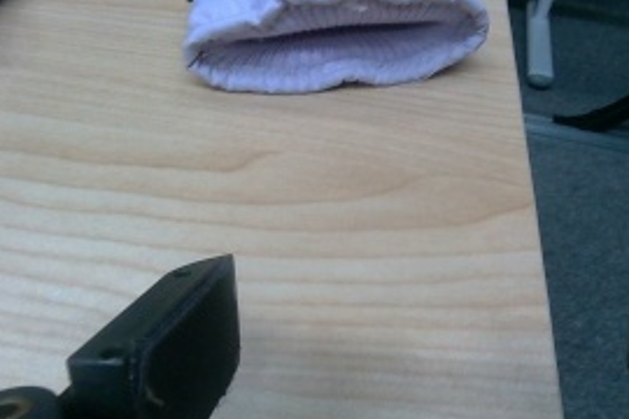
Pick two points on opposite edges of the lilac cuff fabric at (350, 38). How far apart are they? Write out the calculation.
Physical size ≈ 11.5 cm
Edges: (187, 38), (485, 38)
Apparent size = 485 − 187 = 298 px
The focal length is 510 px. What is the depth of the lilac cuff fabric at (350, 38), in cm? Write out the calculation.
Depth = focal length × physical size / apparent size = 510 × 11.5 / 298 = 19.7 cm
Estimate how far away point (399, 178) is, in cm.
17.2
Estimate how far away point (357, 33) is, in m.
0.195
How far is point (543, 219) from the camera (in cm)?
105.1
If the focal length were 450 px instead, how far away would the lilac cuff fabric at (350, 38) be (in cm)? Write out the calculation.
Depth = focal length × physical size / apparent size = 450 × 11.5 / 298 = 17.4 cm
